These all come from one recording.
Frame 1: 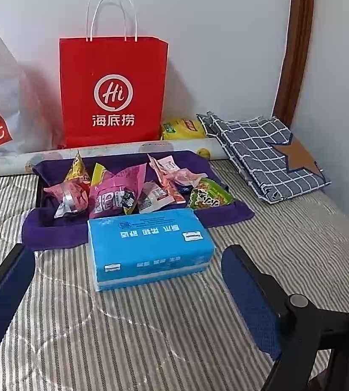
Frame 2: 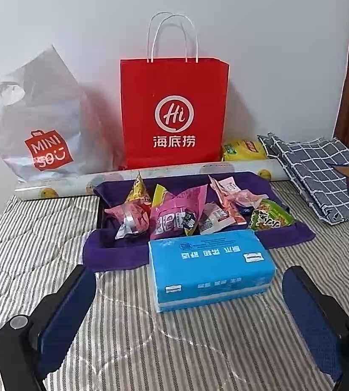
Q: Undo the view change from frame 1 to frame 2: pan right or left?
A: Right
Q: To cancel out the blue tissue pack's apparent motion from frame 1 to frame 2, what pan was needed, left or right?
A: Right
